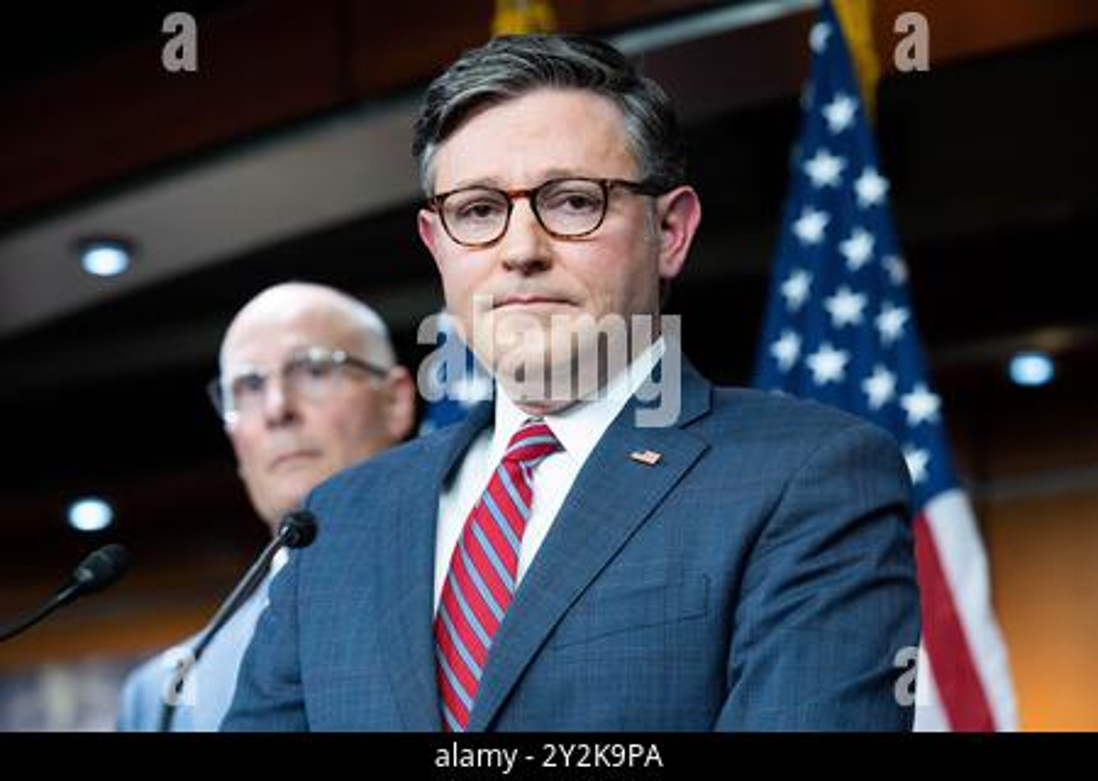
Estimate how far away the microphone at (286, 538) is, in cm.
189.2
